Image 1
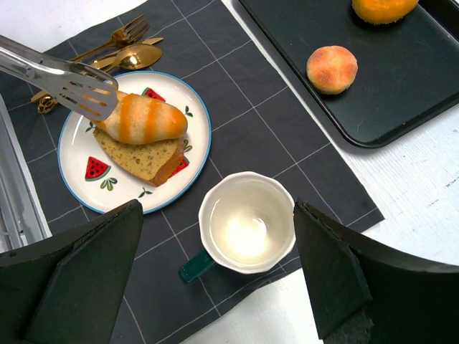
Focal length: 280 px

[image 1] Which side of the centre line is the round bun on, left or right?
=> right
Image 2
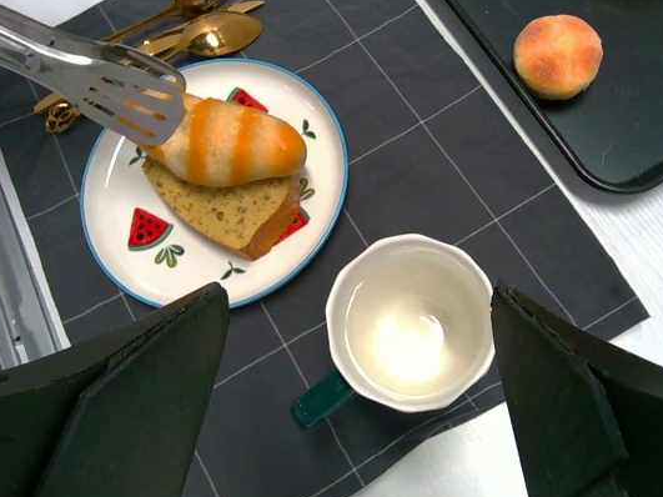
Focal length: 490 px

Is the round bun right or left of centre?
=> right
